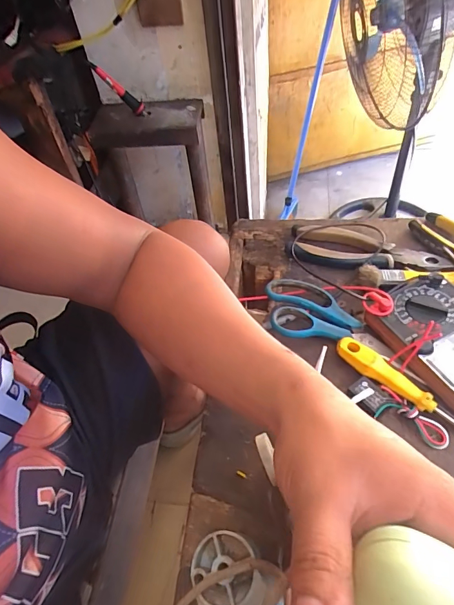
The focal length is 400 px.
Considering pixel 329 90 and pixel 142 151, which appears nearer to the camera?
pixel 142 151

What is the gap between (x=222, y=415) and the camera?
408 mm

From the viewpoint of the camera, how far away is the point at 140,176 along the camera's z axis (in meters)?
1.260

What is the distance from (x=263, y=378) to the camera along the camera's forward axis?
26.3cm

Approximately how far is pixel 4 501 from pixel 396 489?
31.5 cm

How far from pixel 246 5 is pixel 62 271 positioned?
97.0 centimetres

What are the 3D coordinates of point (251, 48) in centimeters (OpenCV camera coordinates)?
(6.2, -65.1, 102.3)

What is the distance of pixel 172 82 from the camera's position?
1.031 metres

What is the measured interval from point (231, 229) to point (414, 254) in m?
0.249

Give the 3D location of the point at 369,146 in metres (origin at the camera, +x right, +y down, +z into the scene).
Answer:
(0.624, -0.684, 1.755)

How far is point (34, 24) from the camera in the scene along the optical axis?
38.35 inches

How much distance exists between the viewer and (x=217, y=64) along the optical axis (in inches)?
40.43

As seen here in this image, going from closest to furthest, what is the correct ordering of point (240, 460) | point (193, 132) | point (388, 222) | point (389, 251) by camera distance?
point (240, 460), point (389, 251), point (388, 222), point (193, 132)

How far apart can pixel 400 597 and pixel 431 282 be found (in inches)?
14.41

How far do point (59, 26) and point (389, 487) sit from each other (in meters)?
1.184

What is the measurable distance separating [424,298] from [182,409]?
54.2cm

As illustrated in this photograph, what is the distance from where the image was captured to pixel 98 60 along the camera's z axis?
1.004 metres

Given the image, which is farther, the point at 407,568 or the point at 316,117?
the point at 316,117

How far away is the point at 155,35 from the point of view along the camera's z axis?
37.19 inches

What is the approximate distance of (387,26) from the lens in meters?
0.966

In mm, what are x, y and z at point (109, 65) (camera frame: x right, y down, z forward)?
(-297, -599, 1010)

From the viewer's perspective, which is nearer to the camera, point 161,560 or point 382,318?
point 382,318

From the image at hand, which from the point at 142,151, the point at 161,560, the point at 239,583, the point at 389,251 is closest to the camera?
the point at 239,583
